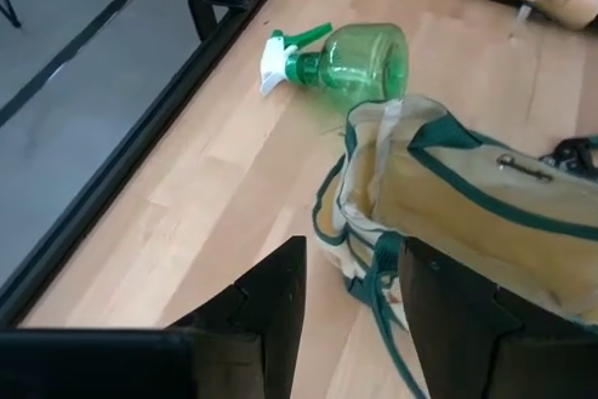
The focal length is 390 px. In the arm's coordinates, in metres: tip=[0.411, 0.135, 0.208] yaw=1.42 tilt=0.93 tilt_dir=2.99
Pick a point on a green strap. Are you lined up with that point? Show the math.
Green strap: at (386, 249)
Spot straight below the gripper: (331, 369)
Gap right in the picture ~ 0.020 m
Gap up in the picture ~ 0.025 m
Picture right, in the arm's axes = (cos(yaw), sin(yaw)) = (cos(1.42), sin(1.42)) = (0.150, 0.989)
Picture up, in the arm's axes = (-sin(yaw), cos(yaw)) = (-0.989, 0.150)
Move = gap right * picture right + gap up * picture up = 0.020 * (0.150, 0.989) + 0.025 * (-0.989, 0.150) = (-0.022, 0.024) m
Target = tip + move = (0.411, 0.135) + (-0.022, 0.024) = (0.389, 0.159) m
Length of the move = sqrt((-0.022)**2 + 0.024**2) = 0.033 m
Lined up (within 0.02 m)? 0.033 >= 0.02, so no
